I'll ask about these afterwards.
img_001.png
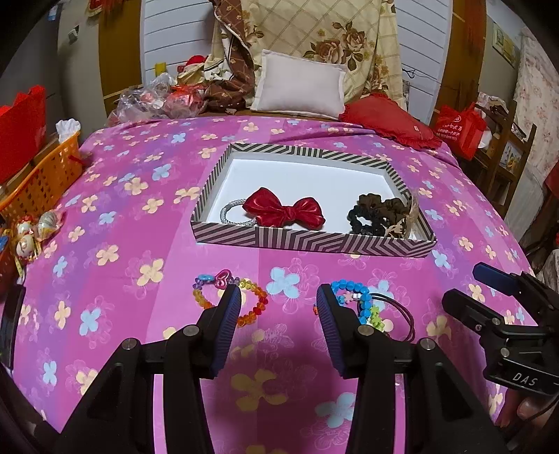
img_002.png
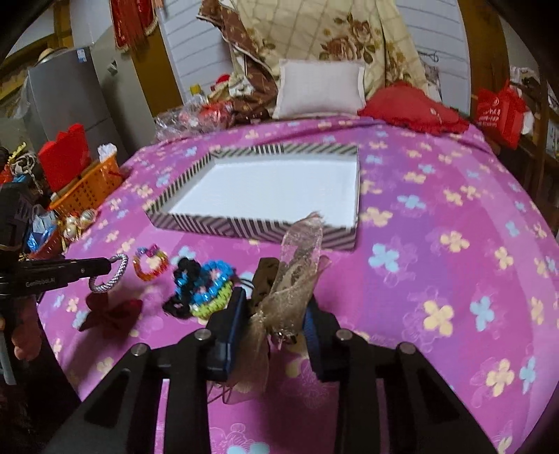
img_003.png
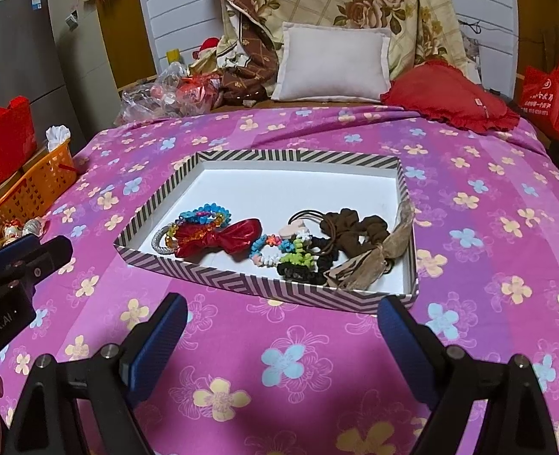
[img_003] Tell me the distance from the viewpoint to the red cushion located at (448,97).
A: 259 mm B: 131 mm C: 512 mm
C: 512 mm
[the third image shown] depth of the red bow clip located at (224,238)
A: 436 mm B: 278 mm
B: 278 mm
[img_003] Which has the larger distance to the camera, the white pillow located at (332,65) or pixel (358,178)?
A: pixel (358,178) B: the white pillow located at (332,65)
B: the white pillow located at (332,65)
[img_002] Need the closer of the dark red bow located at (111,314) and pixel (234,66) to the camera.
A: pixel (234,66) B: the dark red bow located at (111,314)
B: the dark red bow located at (111,314)
